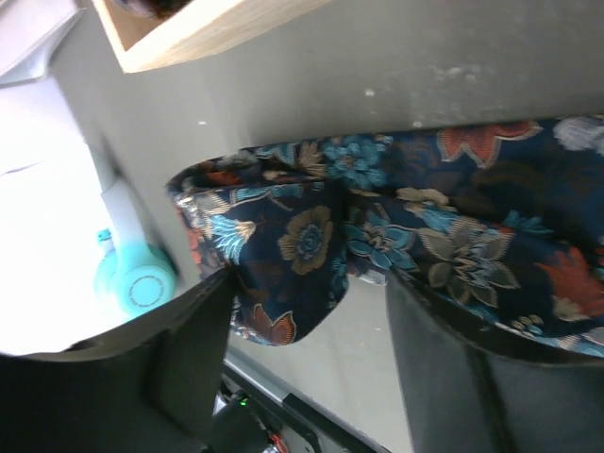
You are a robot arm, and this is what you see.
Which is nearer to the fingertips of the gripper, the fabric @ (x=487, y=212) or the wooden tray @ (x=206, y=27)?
the fabric

